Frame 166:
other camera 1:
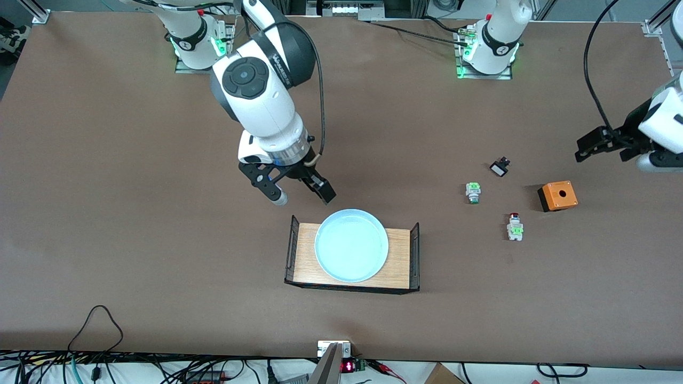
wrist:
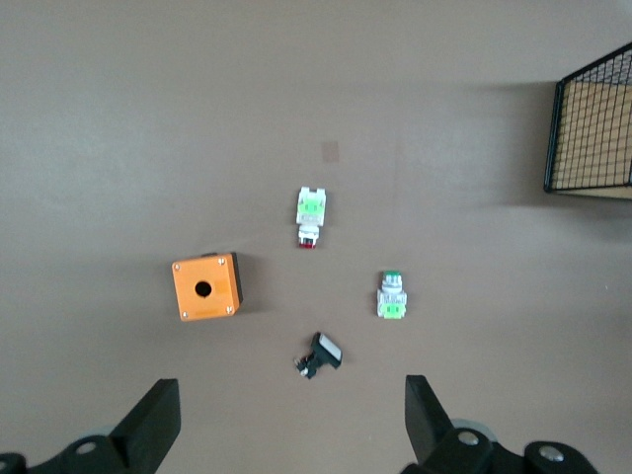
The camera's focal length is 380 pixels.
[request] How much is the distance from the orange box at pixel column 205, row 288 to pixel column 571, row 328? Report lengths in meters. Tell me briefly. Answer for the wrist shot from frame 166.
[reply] Roughly 0.534 meters in a straight line.
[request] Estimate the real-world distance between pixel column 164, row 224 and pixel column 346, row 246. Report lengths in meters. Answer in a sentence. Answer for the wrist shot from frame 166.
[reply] That's roughly 0.261 meters.
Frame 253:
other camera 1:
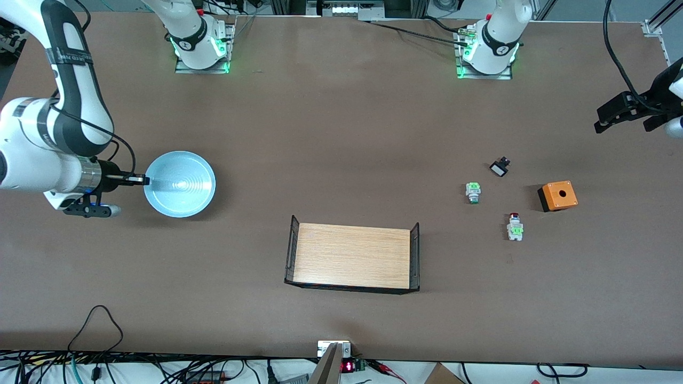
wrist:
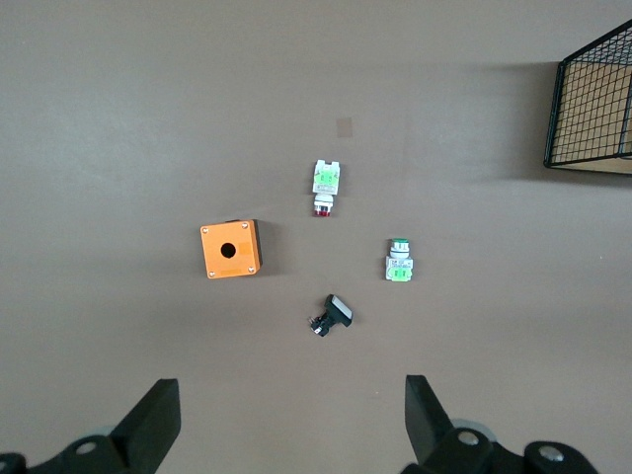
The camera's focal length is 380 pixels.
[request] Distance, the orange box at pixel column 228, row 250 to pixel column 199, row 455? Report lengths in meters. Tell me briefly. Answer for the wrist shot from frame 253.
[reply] Roughly 0.378 meters in a straight line.
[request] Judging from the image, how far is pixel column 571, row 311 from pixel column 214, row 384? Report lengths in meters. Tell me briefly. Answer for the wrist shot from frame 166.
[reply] Roughly 0.542 meters.
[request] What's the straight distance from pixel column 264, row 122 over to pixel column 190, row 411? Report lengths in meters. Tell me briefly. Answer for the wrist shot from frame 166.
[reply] About 0.437 meters.
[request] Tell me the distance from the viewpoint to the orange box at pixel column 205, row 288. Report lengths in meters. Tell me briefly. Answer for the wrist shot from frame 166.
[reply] About 0.501 meters from the camera.
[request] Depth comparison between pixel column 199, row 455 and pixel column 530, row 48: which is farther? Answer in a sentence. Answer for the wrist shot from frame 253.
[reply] Pixel column 199, row 455 is deeper.
